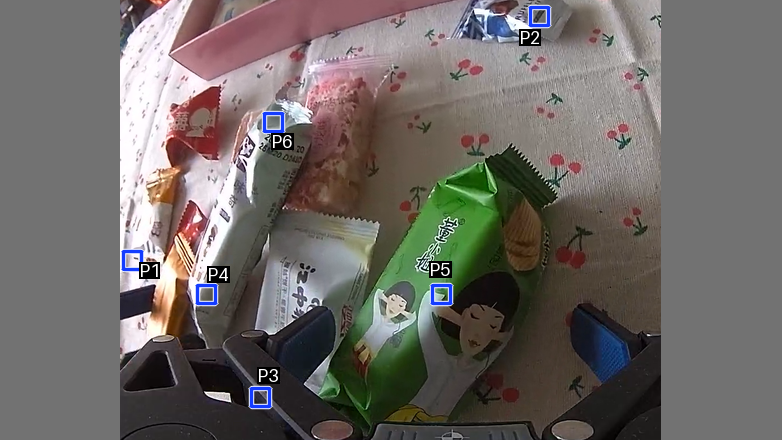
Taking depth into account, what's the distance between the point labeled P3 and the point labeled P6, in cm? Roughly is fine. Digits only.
13

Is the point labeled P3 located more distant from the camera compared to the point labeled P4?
No.

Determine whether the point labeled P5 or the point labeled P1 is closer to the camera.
point labeled P5

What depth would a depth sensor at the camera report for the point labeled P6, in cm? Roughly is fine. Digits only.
17

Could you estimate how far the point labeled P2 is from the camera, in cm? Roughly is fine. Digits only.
17

